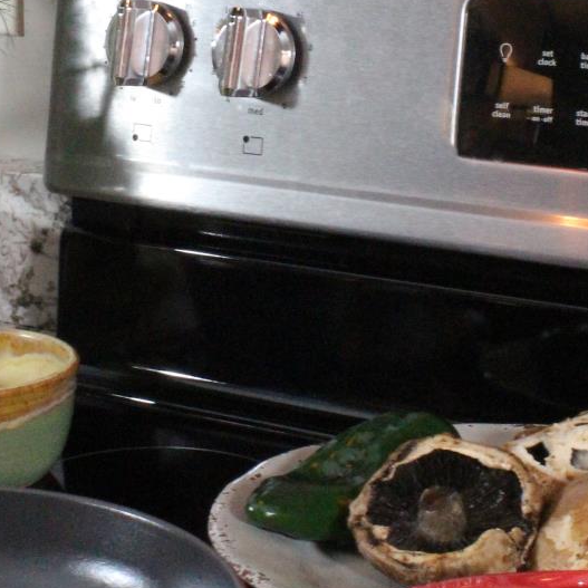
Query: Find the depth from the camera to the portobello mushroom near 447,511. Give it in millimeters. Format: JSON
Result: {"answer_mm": 1021}
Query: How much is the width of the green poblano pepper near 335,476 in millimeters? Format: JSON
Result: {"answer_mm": 49}
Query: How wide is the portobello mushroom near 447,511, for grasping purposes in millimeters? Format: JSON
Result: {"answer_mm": 96}
